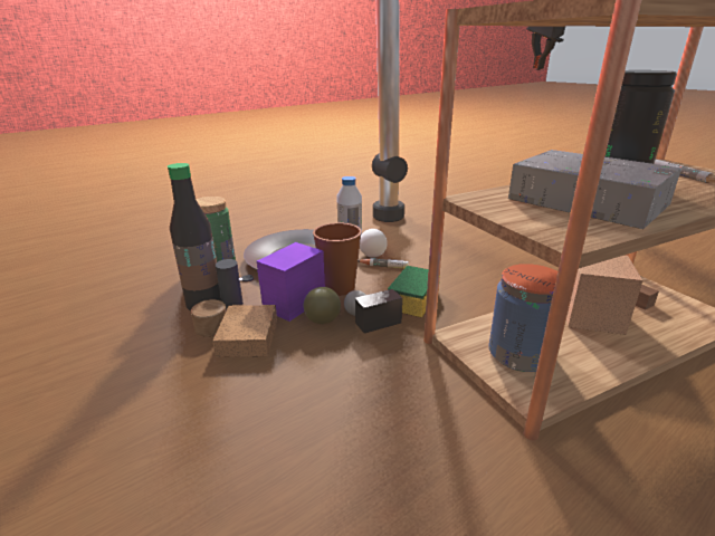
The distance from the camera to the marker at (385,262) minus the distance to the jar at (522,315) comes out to 33 cm.
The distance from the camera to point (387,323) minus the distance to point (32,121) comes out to -165 cm.
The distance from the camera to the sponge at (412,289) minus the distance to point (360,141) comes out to -128 cm.
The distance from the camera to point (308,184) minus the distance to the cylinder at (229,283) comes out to 67 cm.
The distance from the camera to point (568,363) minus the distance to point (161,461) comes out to 11 cm.
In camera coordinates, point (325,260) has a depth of 73 cm.
